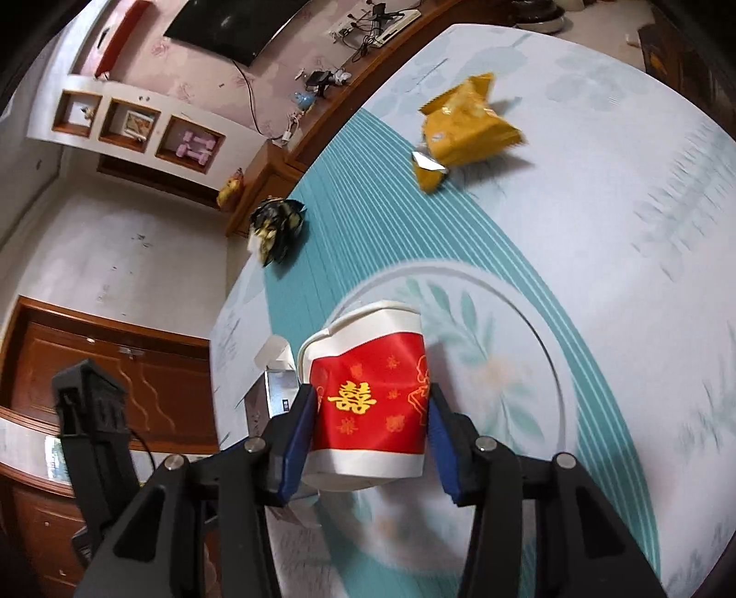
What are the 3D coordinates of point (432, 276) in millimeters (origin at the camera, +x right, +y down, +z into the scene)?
(37, -23, 162)

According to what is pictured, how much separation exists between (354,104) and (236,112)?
75.3 centimetres

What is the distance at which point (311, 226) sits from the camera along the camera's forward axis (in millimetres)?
276

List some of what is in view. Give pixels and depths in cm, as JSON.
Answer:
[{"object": "dented red paper cup", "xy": [368, 400], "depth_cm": 10.8}]

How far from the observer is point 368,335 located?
0.124 m

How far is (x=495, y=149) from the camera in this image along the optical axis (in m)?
0.125

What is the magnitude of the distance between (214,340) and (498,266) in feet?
1.591

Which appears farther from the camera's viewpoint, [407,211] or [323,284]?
[323,284]

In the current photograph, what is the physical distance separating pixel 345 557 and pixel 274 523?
12.0cm

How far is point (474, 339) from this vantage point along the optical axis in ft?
0.449

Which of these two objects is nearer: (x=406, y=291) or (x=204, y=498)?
(x=204, y=498)

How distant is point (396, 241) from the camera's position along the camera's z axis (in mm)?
189

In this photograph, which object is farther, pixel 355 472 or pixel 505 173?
pixel 505 173

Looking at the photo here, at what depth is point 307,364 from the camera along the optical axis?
13.4cm

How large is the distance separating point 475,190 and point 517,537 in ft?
0.552

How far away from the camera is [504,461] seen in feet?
0.219

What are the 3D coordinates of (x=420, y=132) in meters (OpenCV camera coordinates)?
(0.042, -0.150, 0.191)

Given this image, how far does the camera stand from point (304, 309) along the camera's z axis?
0.254 metres
